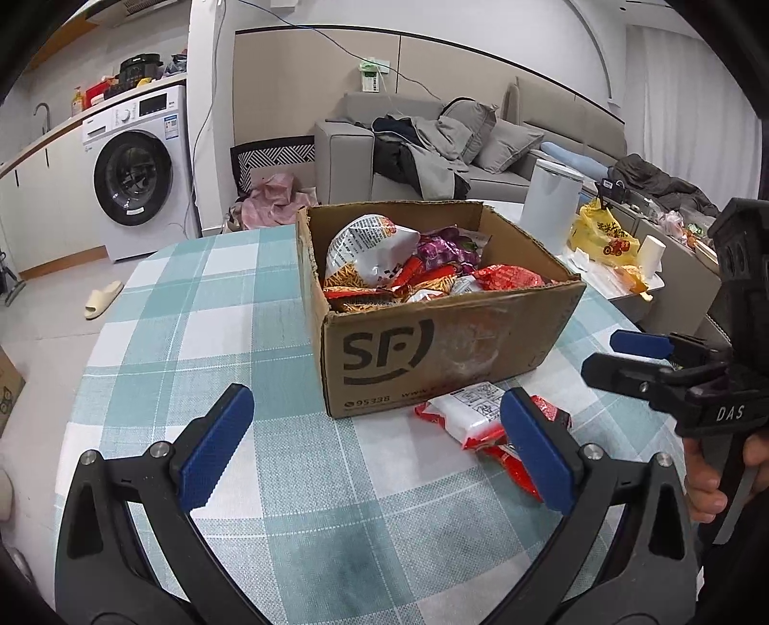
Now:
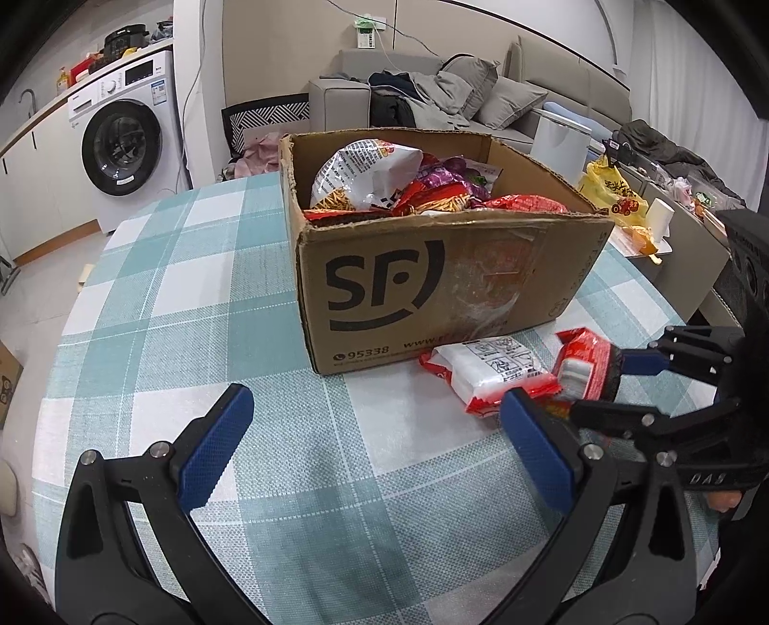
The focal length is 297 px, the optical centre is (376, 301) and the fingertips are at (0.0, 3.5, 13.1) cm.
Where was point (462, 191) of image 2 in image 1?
[450, 272]
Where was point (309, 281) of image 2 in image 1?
[330, 350]
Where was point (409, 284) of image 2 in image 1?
[406, 350]
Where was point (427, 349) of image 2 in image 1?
[421, 398]
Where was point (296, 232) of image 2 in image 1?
[320, 313]
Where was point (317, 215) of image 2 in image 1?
[334, 293]
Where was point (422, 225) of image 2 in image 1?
[416, 310]
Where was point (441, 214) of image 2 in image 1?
[432, 297]
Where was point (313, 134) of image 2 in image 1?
[326, 205]
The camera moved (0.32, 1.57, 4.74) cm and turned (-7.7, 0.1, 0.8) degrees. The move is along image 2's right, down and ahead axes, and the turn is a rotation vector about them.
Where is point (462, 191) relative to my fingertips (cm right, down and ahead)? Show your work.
In image 1: (450, 272)
Lens distortion: too large to triangulate
Depth by eye ~ 17.2 cm
Right of the camera ~ 5.4 cm
Down from the camera ~ -6.9 cm
From the fingertips = (right, down, depth) - fingertips = (5.4, -6.9, 17.2) - (0.0, 3.5, 13.1) = (5.4, -10.4, 4.1) cm
If I closed now, would that point be between the fingertips? no
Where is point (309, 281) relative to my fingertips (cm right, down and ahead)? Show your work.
In image 1: (330, 350)
Lens distortion: small
Corrected for the turn = (330, 350) rotated by (7.7, -0.1, -0.8) degrees = (330, 310)
Disparity in y = 310 - 281 = 29 px
Pixels from centre = 310 - 301 = 9 px
Depth = (focal length * move down - pixels from centre * move ahead) / disparity = (297 * 1.57 - 9 * 4.74) / 29 = (466.29 - 42.66) / 29 = 423.63 / 29 = 14.6 cm
Right of the camera = (x - centre x) * depth / focal length = (309 - 376) * 14.6 / 297 = -3.3 cm
Down from the camera = (y - centre y) * depth / focal length = (281 - 301) * 14.6 / 297 = -1.0 cm
From the fingertips = (right, down, depth) - fingertips = (-3.3, -1.0, 14.6) - (0.0, 3.5, 13.1) = (-3.3, -4.5, 1.5) cm
If I closed now, would that point be between the fingertips? no
